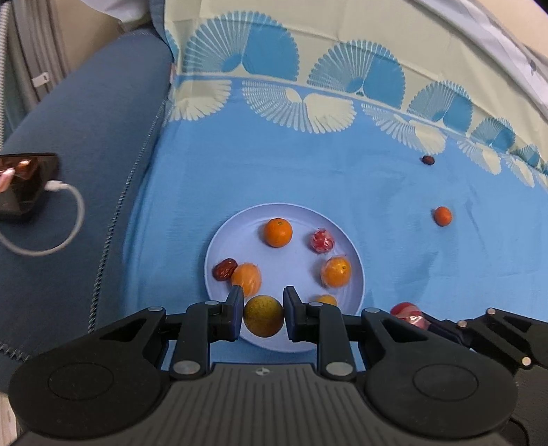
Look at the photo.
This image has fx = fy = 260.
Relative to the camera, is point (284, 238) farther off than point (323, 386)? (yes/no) yes
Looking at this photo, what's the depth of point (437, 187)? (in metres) approximately 0.482 metres
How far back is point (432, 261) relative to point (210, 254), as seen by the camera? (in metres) approximately 0.065 metres
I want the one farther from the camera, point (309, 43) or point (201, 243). point (309, 43)
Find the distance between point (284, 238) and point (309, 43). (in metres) approximately 0.463 metres
